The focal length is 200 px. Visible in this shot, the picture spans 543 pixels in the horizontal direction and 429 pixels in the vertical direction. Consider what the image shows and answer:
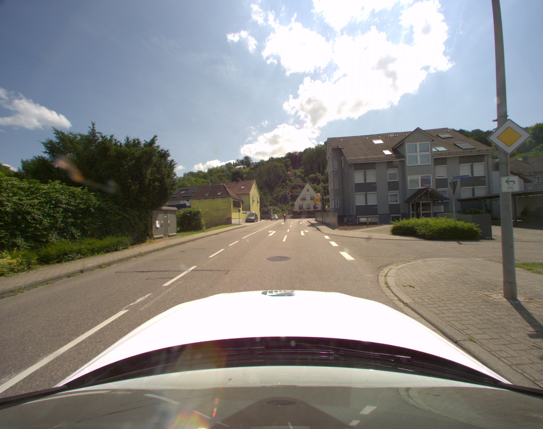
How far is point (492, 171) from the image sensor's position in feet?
73.4

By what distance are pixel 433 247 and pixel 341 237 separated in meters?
5.15

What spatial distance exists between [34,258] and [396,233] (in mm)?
16848

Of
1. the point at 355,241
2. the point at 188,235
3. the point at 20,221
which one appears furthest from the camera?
the point at 188,235

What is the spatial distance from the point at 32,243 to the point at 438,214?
2013 centimetres

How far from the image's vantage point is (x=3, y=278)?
18.6 ft

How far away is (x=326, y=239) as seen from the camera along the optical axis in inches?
457

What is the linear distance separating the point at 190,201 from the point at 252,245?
120ft

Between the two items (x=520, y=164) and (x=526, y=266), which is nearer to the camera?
(x=526, y=266)

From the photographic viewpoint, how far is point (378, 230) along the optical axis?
50.4 feet

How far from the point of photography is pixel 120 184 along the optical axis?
33.6 feet

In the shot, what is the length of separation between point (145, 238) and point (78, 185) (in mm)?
4194

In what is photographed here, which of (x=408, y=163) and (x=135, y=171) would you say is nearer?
(x=135, y=171)

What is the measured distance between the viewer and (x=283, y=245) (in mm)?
9803

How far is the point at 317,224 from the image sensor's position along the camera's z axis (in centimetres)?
2549

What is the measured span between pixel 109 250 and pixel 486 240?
1774 cm

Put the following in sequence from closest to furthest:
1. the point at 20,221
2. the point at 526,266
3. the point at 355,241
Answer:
the point at 526,266
the point at 20,221
the point at 355,241

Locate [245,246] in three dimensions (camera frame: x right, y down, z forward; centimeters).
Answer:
(-147, 160, 1012)

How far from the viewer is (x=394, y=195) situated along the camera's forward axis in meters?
23.7

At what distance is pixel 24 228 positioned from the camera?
6637 millimetres

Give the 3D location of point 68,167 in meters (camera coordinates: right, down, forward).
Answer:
(-9.86, -2.15, 9.67)

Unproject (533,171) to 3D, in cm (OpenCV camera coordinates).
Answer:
(4434, -710, 3490)
